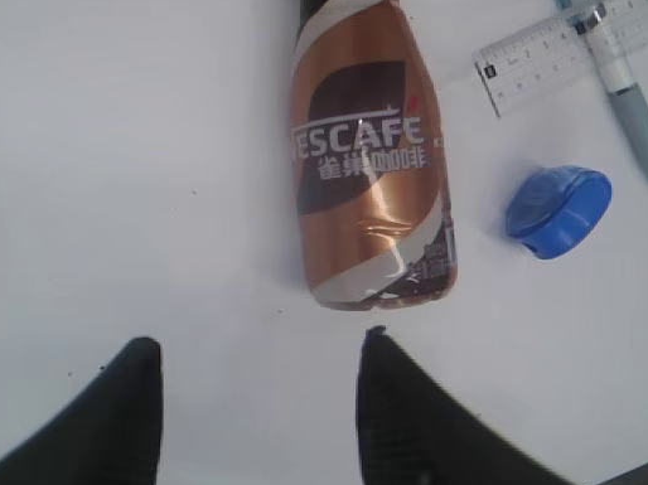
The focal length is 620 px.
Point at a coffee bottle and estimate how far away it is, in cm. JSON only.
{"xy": [364, 156], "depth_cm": 21.3}
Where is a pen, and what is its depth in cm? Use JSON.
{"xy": [600, 24], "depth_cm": 27.2}
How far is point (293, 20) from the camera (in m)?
0.264
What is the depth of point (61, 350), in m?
0.255
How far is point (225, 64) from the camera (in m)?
0.260
